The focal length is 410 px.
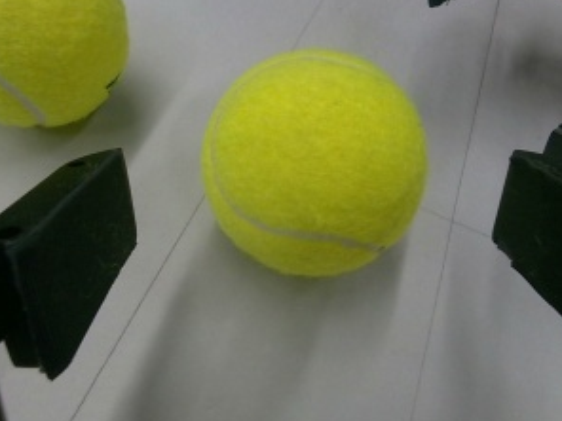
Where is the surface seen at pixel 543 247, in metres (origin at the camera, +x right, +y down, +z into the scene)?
(0.048, 0.007, 0.074)

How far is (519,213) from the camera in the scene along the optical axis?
79 millimetres

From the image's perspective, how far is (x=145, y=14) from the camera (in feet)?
0.641

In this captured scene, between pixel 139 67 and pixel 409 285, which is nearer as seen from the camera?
pixel 409 285

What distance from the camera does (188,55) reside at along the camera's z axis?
18.6 centimetres

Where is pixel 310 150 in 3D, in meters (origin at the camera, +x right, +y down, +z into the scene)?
(0.007, -0.014, 0.095)

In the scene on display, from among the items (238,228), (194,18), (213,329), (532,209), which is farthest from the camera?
(194,18)

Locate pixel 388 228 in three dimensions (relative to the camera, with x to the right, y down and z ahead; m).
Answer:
(0.028, 0.005, 0.106)

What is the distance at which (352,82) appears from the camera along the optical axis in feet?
0.332

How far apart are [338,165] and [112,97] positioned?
0.115m

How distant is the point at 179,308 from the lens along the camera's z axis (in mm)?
133

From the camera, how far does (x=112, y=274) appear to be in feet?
0.290

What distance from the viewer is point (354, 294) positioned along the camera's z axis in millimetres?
144

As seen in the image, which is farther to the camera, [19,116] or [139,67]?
[139,67]

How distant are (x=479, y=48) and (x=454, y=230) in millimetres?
120

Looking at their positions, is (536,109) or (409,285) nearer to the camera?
(409,285)

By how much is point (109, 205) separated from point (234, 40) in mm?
136

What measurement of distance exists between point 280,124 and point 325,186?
0.060 feet

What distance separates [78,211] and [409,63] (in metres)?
0.183

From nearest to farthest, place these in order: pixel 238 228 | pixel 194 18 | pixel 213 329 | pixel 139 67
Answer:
pixel 238 228 → pixel 213 329 → pixel 139 67 → pixel 194 18

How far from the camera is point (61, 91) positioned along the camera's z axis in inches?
5.02

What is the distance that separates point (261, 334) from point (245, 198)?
5.3 cm

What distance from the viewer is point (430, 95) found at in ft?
0.650
